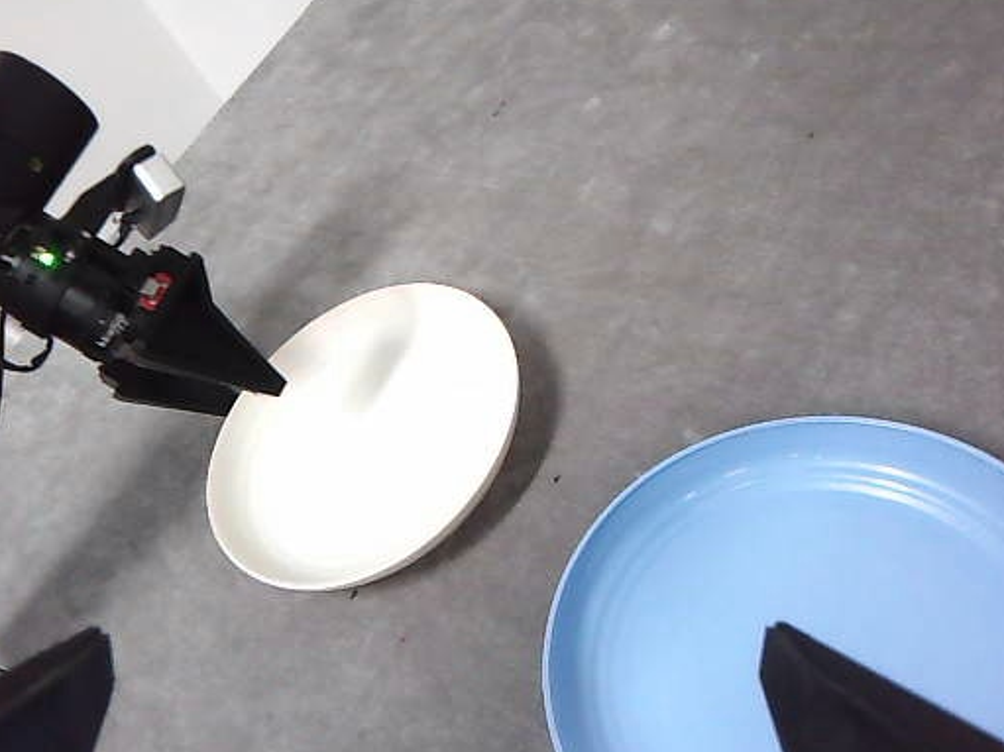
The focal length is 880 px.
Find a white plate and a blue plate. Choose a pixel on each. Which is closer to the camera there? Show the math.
White plate: pixel (338, 478), depth ≈ 50.3 cm
Blue plate: pixel (881, 537), depth ≈ 34.9 cm
Comparison: 34.9 < 50.3
Closer: blue plate
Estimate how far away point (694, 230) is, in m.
0.49
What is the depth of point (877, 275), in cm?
41.8
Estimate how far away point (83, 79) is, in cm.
133.1
